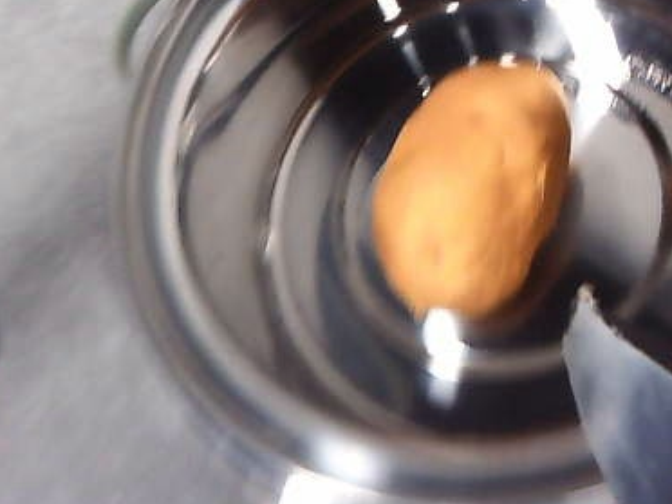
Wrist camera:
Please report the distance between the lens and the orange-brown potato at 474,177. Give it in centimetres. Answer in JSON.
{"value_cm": 26.9}
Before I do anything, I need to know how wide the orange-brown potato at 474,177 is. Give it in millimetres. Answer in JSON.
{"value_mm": 62}
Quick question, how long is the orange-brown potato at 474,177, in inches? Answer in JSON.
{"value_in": 3.5}
